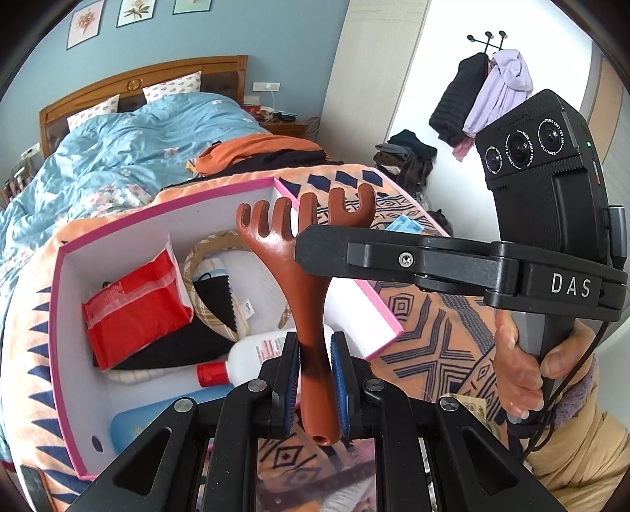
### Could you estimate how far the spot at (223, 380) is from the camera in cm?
20.5

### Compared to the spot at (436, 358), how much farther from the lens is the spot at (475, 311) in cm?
7.0

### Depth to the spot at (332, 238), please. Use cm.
8.6

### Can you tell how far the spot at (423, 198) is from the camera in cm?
149.7

